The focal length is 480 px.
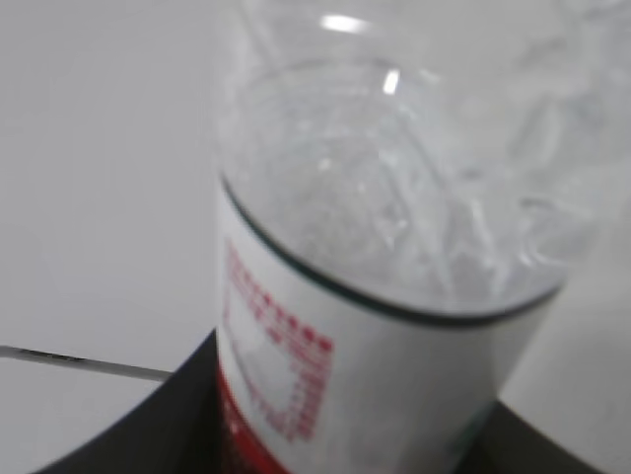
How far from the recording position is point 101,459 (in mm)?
65

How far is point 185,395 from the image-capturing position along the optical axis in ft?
0.274

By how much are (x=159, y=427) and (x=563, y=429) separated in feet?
0.687

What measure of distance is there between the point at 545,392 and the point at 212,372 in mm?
201

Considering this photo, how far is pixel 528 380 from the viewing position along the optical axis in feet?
0.811

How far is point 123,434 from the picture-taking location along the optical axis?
7.3 centimetres

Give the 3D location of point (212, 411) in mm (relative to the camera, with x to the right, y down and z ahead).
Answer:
(-18, 31, 81)

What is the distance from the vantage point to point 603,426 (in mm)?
204

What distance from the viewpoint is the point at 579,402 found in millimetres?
218

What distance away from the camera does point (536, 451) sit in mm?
71

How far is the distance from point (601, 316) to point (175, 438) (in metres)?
0.212

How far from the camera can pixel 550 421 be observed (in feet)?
0.750

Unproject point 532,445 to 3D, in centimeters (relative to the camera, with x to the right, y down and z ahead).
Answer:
(3.2, 3.3, 7.2)

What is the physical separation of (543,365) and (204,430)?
21.4cm

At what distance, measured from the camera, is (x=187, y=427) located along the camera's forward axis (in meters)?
0.075

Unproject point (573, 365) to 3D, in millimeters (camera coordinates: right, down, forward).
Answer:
(119, 66, 227)
